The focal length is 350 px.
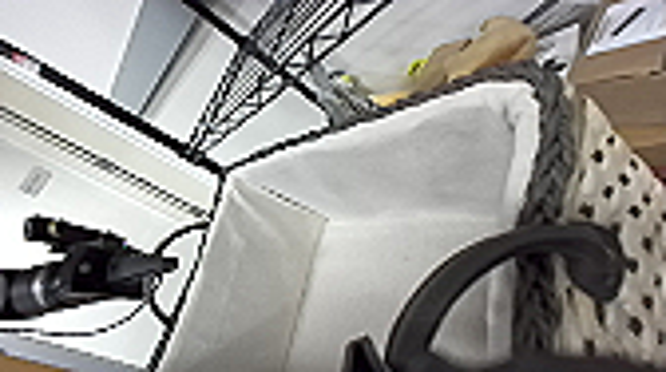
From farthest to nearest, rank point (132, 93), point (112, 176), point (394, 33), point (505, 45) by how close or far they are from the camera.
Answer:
1. point (112, 176)
2. point (132, 93)
3. point (394, 33)
4. point (505, 45)

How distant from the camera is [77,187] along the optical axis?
8.061 ft

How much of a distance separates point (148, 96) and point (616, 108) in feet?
4.229

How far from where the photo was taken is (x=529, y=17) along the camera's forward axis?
0.553 meters

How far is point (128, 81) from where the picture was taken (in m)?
1.172

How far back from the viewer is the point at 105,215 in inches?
100.71

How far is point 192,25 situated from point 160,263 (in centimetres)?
72.1

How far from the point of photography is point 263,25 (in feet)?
2.611

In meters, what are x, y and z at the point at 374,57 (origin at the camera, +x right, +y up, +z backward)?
(0.120, 0.310, -0.811)

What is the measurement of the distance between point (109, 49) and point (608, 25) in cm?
123.3

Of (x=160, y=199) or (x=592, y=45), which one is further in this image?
(x=160, y=199)

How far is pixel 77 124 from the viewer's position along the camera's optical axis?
2.342 meters

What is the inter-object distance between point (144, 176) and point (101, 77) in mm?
1456

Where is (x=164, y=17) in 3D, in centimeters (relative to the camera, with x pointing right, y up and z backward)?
(-40.0, 43.2, -86.6)

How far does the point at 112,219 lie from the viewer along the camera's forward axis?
2584 millimetres

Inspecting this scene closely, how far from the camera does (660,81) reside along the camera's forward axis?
346mm

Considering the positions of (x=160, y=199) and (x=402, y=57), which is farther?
(x=160, y=199)
